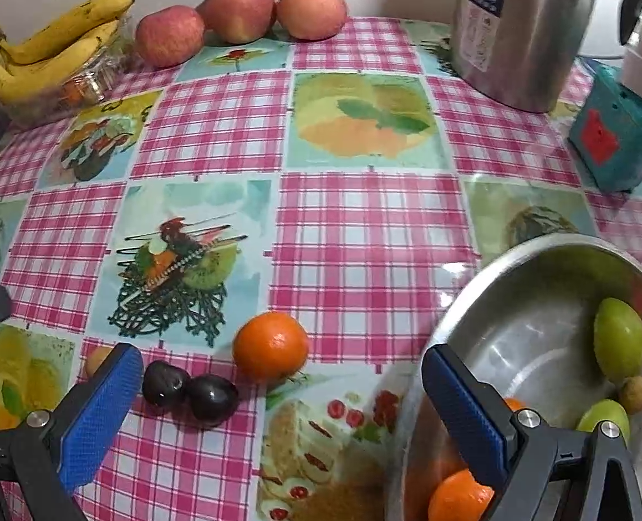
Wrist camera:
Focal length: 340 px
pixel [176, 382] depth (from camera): 15.5 cm.
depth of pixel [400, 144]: 23.3 cm.
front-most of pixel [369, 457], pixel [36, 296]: Pixel [369, 457].
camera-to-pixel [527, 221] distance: 20.5 cm.
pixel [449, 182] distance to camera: 21.9 cm.
